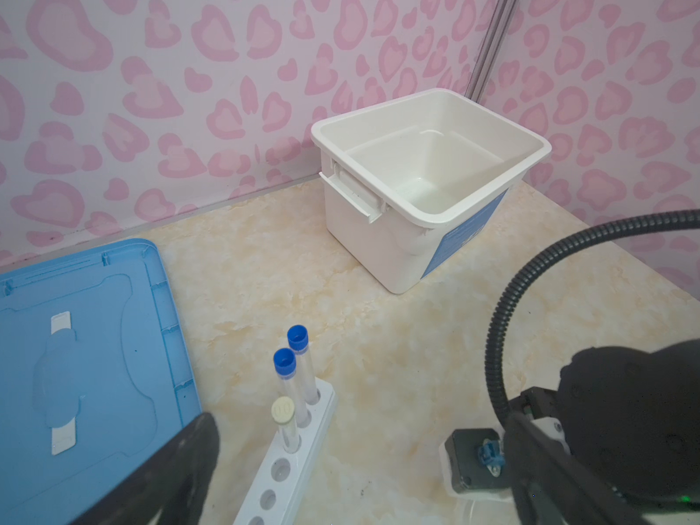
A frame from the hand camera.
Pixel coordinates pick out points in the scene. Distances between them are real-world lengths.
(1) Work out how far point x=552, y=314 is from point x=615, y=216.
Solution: approx. 35.9 cm
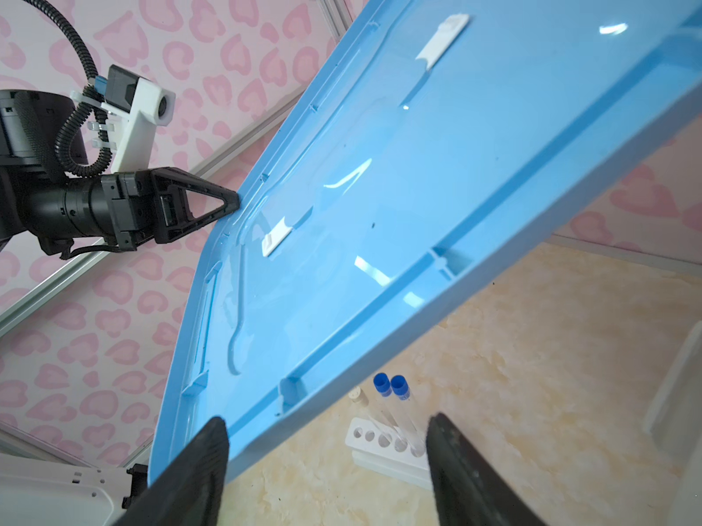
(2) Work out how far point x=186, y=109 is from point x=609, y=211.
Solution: approx. 74.3 cm
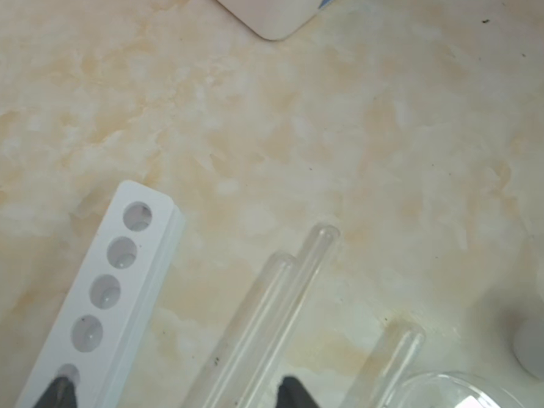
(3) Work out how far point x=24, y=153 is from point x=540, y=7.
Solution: approx. 46.9 cm
